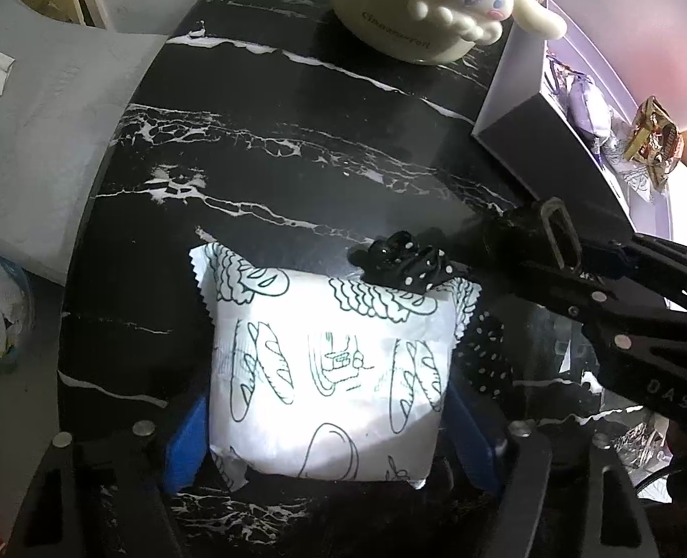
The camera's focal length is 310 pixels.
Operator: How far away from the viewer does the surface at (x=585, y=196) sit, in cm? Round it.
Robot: 17 centimeters
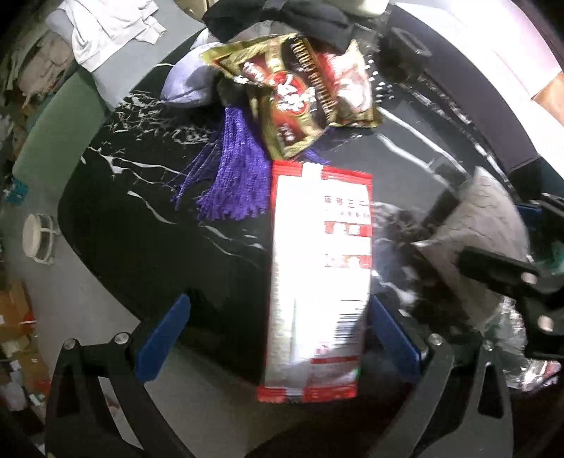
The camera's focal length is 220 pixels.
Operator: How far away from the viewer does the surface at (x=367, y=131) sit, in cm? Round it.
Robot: 13 centimeters
